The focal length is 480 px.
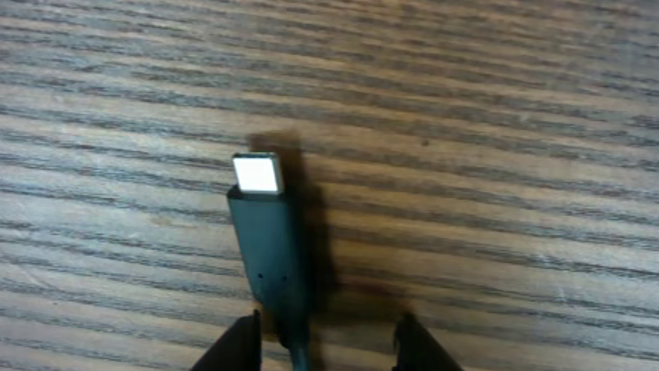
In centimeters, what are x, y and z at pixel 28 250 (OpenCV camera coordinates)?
(-6.1, 1.3, 9.8)

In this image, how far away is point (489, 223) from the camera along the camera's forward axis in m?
0.082

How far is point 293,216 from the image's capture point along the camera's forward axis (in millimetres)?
81

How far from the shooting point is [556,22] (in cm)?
6.5

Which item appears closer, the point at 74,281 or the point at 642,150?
the point at 642,150

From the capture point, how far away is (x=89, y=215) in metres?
0.091

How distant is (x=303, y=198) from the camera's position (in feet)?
0.276

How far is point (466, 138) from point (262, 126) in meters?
0.033

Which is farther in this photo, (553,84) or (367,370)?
(367,370)

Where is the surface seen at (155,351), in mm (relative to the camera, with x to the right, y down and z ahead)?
(-39, 37, 108)

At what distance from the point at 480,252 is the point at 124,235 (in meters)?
0.067

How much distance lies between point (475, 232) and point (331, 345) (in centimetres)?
3.9

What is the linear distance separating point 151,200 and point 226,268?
1.9 centimetres

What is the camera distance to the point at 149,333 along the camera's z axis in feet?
0.346

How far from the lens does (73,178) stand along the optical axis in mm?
88

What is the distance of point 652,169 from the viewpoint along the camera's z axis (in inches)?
2.89

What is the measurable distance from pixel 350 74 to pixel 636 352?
0.076 metres

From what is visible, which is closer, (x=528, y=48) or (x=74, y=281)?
(x=528, y=48)

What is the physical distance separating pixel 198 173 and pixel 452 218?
0.045 metres

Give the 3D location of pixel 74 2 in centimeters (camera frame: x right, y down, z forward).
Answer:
(-3.9, -2.8, 7.2)

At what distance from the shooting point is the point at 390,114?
0.075 metres
